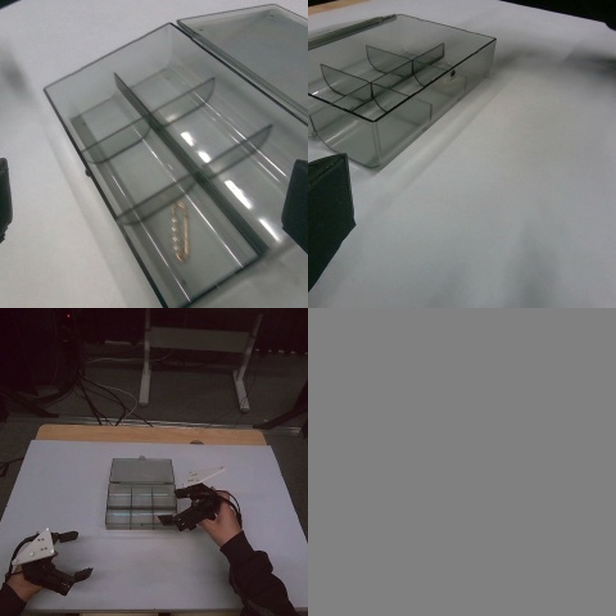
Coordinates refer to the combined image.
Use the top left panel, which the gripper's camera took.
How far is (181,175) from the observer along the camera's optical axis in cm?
20.6

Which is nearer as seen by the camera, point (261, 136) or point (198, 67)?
point (261, 136)

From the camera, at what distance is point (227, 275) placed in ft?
0.557

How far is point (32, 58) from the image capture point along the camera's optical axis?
1.006 feet

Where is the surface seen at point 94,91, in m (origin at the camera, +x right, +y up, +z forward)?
(-0.053, 0.055, 0.242)

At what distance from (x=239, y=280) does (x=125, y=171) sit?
0.104 metres

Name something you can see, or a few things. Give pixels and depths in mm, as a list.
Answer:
- gold pin [179, 231]: 186 mm

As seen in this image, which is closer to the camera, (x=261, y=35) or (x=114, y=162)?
(x=114, y=162)

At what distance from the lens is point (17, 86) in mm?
284

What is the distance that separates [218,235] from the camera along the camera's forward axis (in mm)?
182

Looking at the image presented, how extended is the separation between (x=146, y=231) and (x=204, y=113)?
0.107 m

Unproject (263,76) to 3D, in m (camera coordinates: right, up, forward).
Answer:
(0.092, 0.066, 0.251)

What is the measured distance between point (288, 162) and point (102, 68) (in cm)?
15.8

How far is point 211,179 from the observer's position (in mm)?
202

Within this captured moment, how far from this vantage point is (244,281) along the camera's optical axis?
168 mm

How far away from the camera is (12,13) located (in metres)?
0.368

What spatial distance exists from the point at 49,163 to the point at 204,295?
0.151 m

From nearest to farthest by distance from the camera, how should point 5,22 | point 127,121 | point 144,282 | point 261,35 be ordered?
point 144,282 < point 127,121 < point 261,35 < point 5,22
